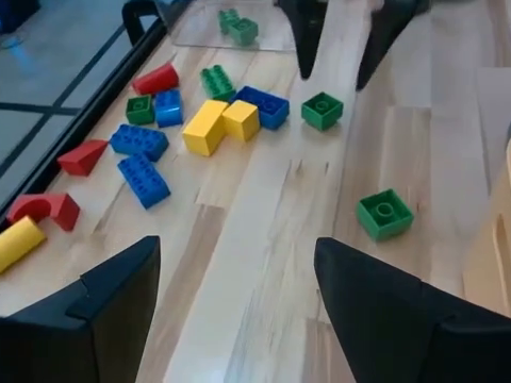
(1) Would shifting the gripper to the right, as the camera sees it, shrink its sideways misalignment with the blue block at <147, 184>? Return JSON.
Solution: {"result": "no"}
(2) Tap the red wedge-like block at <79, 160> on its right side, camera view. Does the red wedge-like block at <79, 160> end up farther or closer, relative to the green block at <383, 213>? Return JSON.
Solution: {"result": "farther"}
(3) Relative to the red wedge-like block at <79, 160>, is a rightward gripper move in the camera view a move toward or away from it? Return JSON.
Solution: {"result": "away from"}
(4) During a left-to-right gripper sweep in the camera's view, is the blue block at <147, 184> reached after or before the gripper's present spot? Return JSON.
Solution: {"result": "before"}
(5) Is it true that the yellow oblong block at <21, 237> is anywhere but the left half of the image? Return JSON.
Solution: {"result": "no"}
